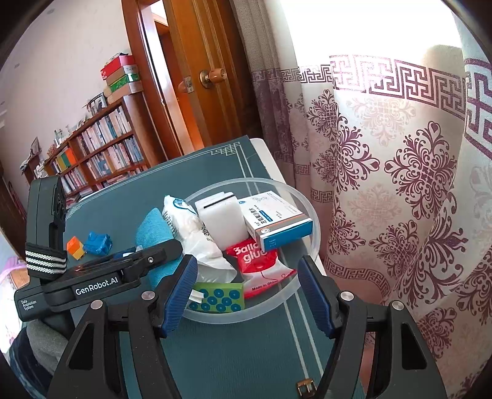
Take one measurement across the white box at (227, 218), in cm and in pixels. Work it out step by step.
Real size ≈ 4.4 cm
Endpoints: (206, 227), (242, 213)
Size in pixels = √((242 − 206)² + (227 − 213)²) = 39 px
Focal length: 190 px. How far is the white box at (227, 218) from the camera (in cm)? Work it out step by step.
Distance = focal length × real size / size in pixels = 190 × 4.4 / 39 = 21.4 cm
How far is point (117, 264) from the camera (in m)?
0.10
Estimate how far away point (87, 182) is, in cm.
133.9
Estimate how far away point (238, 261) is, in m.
0.20
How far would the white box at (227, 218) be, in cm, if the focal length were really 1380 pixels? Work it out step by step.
Distance = focal length × real size / size in pixels = 1380 × 4.4 / 39 = 155.7 cm
